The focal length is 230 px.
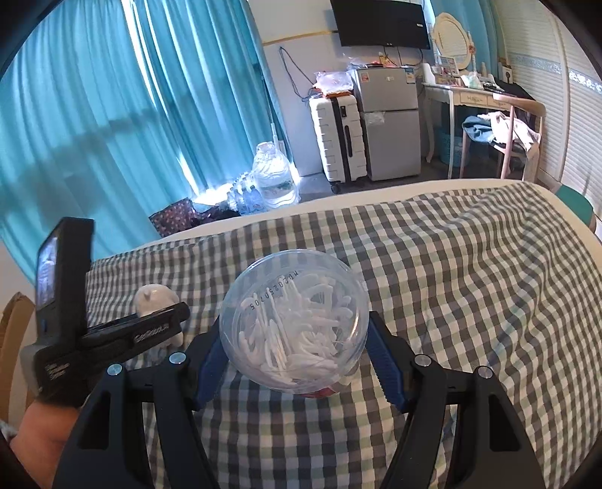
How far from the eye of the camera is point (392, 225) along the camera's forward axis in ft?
0.758

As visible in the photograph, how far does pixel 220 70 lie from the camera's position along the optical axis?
1.287 meters

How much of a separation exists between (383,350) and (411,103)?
157.7cm

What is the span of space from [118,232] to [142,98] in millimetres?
1077

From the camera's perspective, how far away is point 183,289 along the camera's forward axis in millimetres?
262

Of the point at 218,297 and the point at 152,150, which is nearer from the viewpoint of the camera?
the point at 218,297

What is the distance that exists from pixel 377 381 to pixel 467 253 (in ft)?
0.495

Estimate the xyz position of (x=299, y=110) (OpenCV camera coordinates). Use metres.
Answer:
(-0.012, -1.058, 1.500)

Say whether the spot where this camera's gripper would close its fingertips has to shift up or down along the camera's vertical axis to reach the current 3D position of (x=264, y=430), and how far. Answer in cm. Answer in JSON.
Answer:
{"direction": "down", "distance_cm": 10.3}

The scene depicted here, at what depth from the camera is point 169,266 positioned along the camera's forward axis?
0.937 ft

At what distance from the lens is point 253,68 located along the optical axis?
4.246ft

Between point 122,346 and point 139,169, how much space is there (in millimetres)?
1643

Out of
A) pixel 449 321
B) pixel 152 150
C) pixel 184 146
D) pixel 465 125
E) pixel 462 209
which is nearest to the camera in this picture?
pixel 449 321

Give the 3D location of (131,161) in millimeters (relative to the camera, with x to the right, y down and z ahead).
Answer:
(-1121, -602, 1149)

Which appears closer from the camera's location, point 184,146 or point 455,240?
point 455,240

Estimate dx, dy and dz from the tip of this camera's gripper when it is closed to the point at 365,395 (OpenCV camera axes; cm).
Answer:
(4.8, 7.2, 1.8)

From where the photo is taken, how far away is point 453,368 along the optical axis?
0.450 ft

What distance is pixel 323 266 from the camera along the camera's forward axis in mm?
101

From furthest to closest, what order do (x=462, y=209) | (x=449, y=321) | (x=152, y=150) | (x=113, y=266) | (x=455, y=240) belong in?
1. (x=152, y=150)
2. (x=113, y=266)
3. (x=462, y=209)
4. (x=455, y=240)
5. (x=449, y=321)

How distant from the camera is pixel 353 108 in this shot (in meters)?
1.156

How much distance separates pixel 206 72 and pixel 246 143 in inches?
28.39

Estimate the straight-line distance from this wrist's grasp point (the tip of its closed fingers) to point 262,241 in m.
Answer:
0.137

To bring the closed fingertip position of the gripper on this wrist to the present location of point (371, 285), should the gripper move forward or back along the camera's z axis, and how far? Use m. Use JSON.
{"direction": "forward", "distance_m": 0.061}

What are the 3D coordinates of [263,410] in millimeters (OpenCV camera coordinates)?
(-29, 127, 152)

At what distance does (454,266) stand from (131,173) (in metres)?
1.684

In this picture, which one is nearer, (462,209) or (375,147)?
(462,209)

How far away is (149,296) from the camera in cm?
18.0
